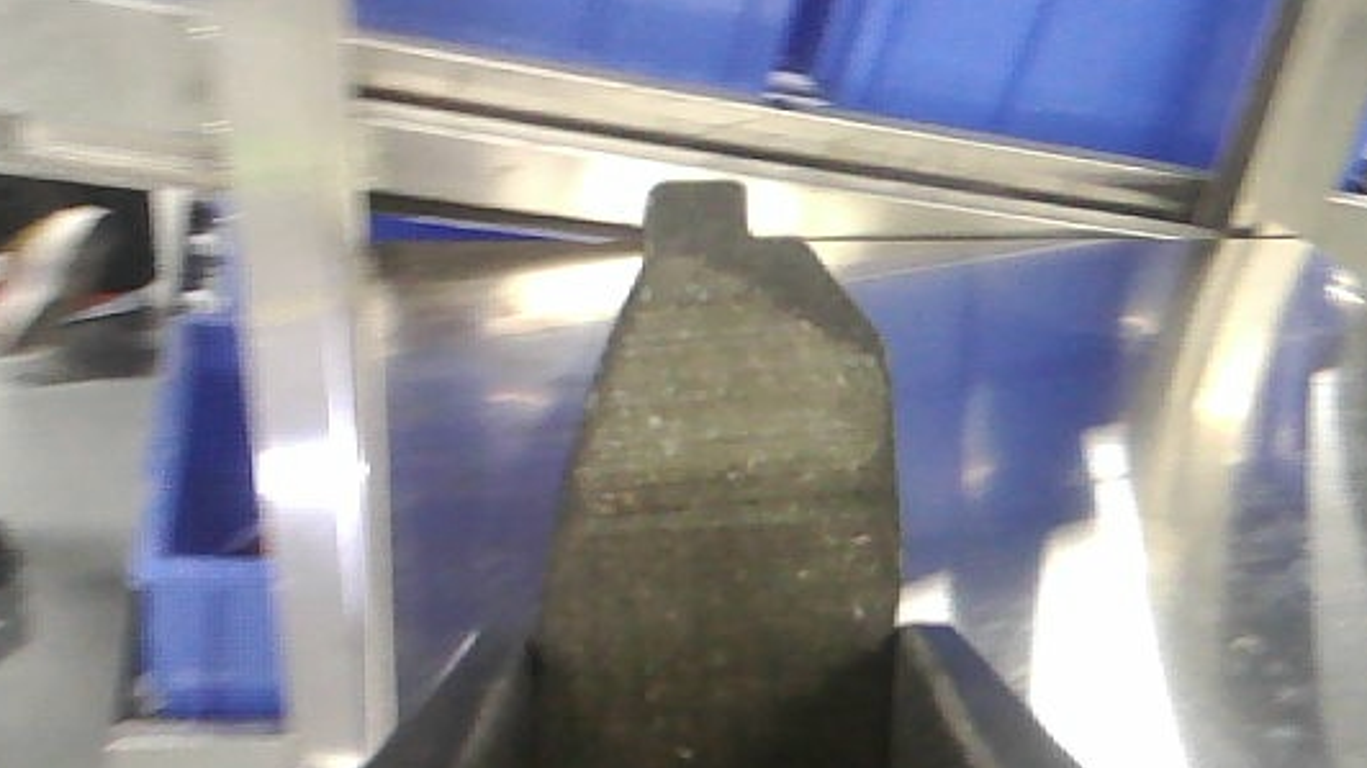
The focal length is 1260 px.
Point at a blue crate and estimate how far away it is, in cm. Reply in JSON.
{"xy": [201, 571], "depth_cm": 88.7}
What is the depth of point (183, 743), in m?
0.943
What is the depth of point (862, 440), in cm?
11.7
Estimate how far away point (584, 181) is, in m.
0.704
